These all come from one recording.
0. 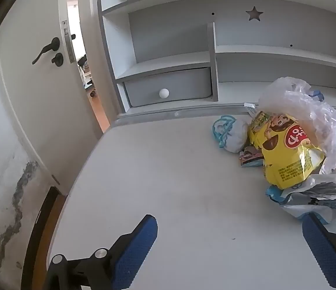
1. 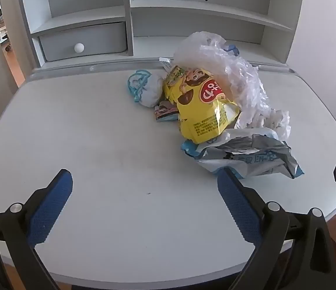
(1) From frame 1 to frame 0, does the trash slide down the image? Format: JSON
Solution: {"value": "yes"}
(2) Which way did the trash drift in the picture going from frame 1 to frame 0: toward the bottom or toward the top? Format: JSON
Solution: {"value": "toward the bottom"}
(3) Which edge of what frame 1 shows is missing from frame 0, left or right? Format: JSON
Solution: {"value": "right"}
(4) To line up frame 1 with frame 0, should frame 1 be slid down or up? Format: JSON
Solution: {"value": "down"}
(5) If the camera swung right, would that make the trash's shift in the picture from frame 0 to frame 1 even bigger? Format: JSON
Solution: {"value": "yes"}
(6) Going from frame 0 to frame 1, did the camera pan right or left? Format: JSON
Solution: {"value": "right"}
